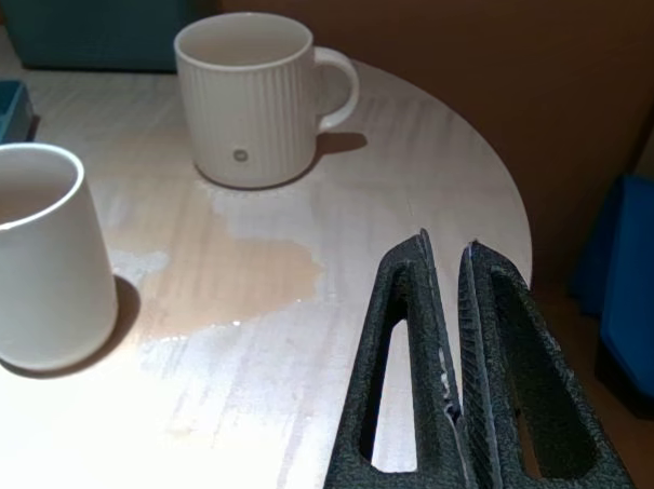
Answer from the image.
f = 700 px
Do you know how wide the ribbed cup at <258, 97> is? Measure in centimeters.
13.2

